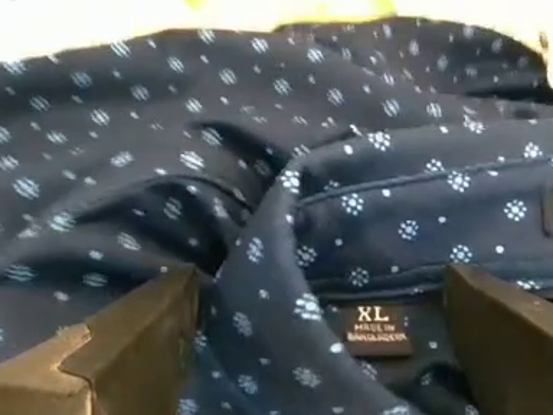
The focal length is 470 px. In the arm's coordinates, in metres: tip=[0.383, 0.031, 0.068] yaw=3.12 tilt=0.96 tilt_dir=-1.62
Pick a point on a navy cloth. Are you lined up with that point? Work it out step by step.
Navy cloth: pixel (316, 159)
Going straight down, the gripper lands at: (320, 285)
Offset right in the picture ≈ -0.002 m
Offset up in the picture ≈ 0.021 m
Picture right, in the arm's axes = (cos(yaw), sin(yaw)) = (cos(3.12), sin(3.12)) = (-1.000, 0.022)
Picture up, in the arm's axes = (-sin(yaw), cos(yaw)) = (-0.022, -1.000)
Move = offset right × picture right + offset up × picture up = -0.002 × (-1.000, 0.022) + 0.021 × (-0.022, -1.000) = (0.002, -0.021) m
Target = tip + move = (0.383, 0.031) + (0.002, -0.021) = (0.385, 0.010) m
Distance to move = √(0.002² + (-0.021)²) = 0.021 m
Lined up (within 0.02 m)? 0.021 ≥ 0.02, so no
